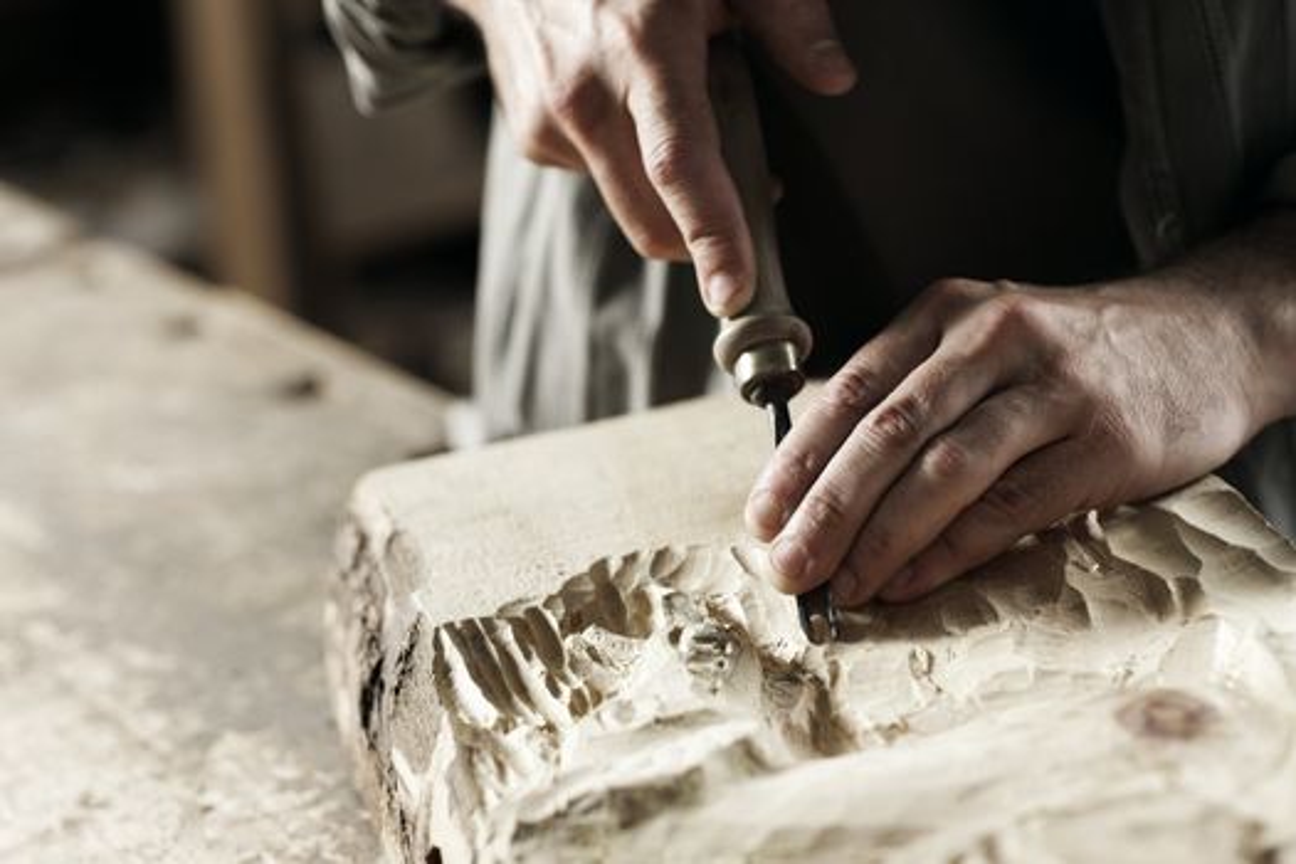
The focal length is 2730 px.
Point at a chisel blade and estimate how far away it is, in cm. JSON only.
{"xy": [815, 596], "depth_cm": 82.3}
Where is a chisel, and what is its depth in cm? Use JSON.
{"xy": [766, 314], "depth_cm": 83.2}
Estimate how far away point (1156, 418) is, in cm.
84.5
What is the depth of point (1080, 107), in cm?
99.2
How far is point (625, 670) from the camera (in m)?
0.811
